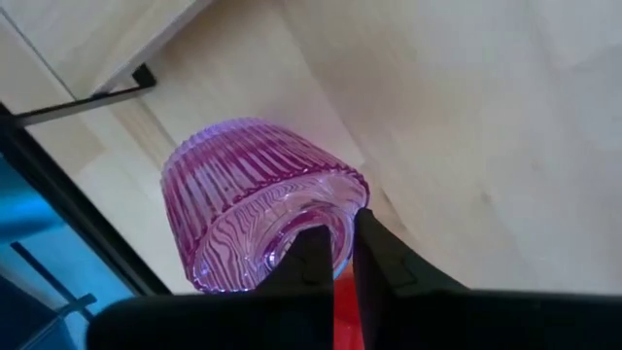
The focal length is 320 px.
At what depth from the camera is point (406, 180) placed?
0.555ft

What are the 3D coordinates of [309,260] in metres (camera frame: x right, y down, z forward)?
(0.000, 0.019, 0.070)

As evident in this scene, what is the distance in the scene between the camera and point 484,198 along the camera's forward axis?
16.3 centimetres

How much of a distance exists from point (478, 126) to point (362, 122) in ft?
0.180

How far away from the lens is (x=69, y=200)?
0.747 feet

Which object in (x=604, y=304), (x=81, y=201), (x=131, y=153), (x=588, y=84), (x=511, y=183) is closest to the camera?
(x=604, y=304)

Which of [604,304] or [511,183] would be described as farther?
[511,183]

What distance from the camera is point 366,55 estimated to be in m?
0.148

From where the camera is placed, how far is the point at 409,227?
181mm

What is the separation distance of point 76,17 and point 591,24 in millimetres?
212

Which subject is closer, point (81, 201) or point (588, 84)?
point (588, 84)

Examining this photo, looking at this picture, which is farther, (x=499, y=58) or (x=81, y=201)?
(x=81, y=201)

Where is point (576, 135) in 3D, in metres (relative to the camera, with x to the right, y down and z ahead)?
(0.122, -0.017, 0.142)

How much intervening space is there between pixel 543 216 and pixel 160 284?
26.6 cm

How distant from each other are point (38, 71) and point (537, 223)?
30.3 cm

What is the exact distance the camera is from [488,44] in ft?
0.443

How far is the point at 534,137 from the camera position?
14.6cm

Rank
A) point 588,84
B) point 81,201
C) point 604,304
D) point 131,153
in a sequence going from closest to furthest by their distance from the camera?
point 604,304, point 588,84, point 131,153, point 81,201

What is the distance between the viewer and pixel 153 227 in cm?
22.9

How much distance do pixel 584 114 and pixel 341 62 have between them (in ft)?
0.362

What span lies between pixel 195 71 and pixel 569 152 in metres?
0.190

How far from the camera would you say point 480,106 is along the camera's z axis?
5.75 inches

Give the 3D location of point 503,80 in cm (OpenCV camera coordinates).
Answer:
(8.7, -4.2, 13.9)
